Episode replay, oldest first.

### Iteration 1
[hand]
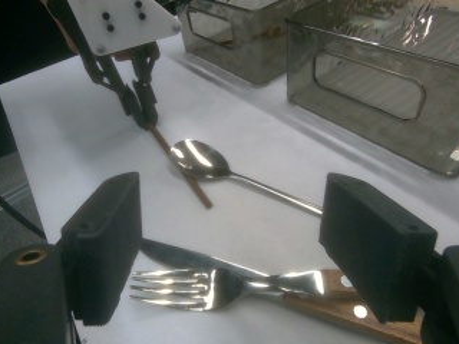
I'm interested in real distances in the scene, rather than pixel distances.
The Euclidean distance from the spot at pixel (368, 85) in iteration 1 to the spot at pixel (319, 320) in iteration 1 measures 0.222 m.

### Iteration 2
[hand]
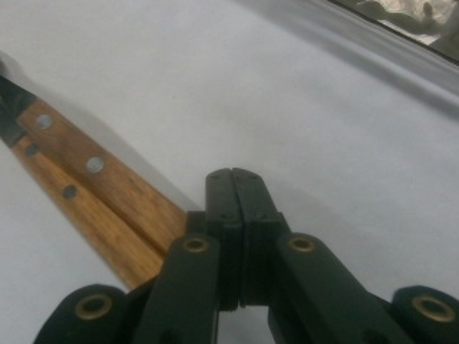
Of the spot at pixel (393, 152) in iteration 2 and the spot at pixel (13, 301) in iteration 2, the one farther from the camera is the spot at pixel (393, 152) in iteration 2.
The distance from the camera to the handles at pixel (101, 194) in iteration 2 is 0.094 m.
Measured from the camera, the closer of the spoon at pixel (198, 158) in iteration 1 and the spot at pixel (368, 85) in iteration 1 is the spoon at pixel (198, 158) in iteration 1.
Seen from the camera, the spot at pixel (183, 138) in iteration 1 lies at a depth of 0.283 m.
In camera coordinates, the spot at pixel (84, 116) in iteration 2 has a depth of 0.138 m.
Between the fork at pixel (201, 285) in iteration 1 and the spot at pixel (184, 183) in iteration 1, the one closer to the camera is the fork at pixel (201, 285) in iteration 1.
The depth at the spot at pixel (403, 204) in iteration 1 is 0.211 m.
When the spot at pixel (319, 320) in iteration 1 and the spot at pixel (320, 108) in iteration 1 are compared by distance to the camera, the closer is the spot at pixel (319, 320) in iteration 1.
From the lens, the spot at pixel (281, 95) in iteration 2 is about 0.141 m away.
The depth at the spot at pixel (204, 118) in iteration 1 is 0.302 m.
